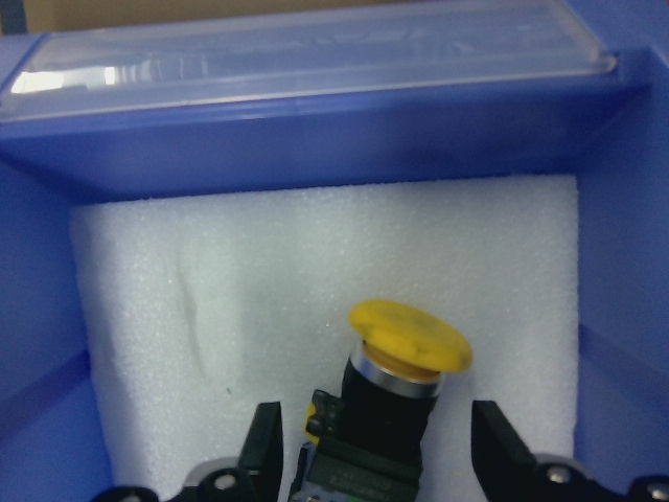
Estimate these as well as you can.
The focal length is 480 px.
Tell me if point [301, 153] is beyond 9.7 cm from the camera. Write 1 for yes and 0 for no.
1

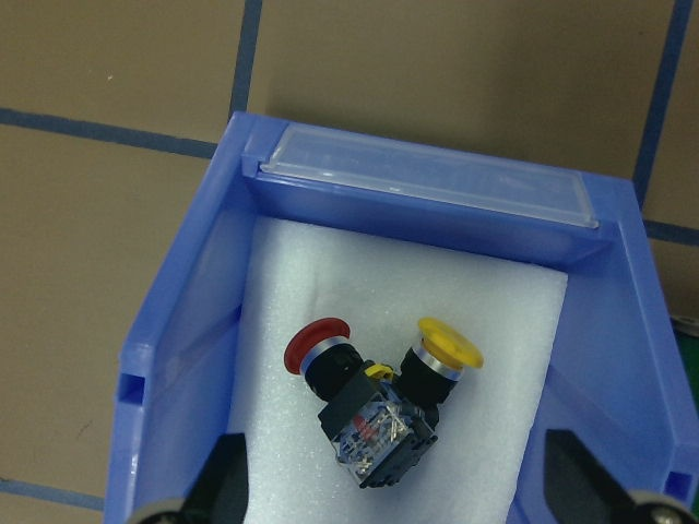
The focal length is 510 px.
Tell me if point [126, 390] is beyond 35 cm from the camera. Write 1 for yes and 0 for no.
0

